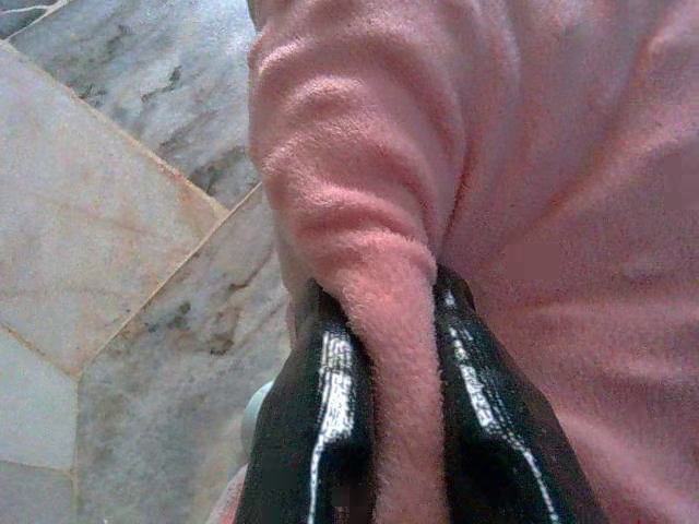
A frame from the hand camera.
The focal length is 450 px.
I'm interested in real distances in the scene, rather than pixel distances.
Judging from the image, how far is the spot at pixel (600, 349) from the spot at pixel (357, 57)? I get 7.5 centimetres.
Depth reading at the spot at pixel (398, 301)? That's 6.6 centimetres.
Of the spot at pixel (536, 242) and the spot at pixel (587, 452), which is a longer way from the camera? The farther one is the spot at pixel (536, 242).
